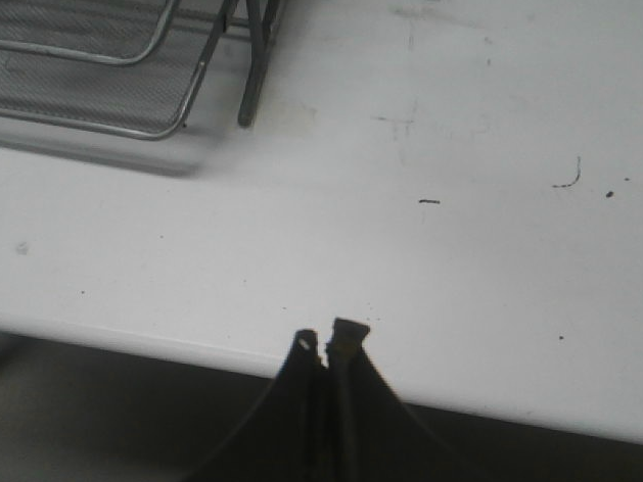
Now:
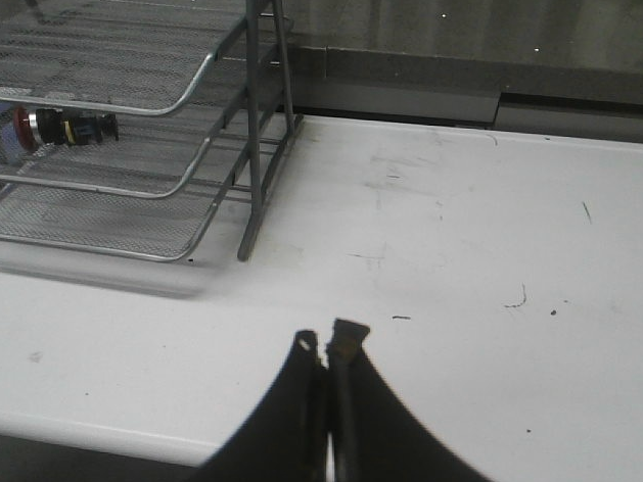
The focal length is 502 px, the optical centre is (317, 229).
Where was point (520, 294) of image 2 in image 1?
[574, 170]
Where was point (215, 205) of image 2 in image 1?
[203, 64]
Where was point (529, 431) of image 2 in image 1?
[561, 338]
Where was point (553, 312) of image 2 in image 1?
[609, 194]
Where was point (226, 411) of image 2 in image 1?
[233, 312]
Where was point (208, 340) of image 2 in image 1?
[209, 229]
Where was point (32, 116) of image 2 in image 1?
out of view
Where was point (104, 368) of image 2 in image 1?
[99, 262]
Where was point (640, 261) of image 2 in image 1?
out of view
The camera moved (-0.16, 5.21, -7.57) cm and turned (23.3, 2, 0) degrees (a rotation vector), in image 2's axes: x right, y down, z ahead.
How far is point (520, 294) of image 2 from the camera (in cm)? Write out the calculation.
Match in image 1: (574, 170)
Lens distortion: small
Without the rotation = (574, 170) rotated by (-23.3, -2, 0) degrees = (561, 378)
Disparity in y = 378 - 294 = 84 px
Pixels from centre = 378 - 229 = 149 px
Depth = (focal length * move down - pixels from centre * move ahead) / disparity = (502 * 5.21 - 149 * (-7.57)) / 84 = (2615.42 - (-1127.93)) / 84 = 3743.35 / 84 = 44.6 cm
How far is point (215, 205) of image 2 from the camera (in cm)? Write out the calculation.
Match in image 1: (203, 64)
Lens distortion: small
Without the rotation = (203, 64) rotated by (-23.3, -2, 0) degrees = (190, 273)
Disparity in y = 273 - 205 = 68 px
Pixels from centre = 273 - 229 = 44 px
Depth = (focal length * move down - pixels from centre * move ahead) / disparity = (502 * 5.21 - 44 * (-7.57)) / 68 = (2615.42 - (-333.08)) / 68 = 2948.5 / 68 = 43.4 cm
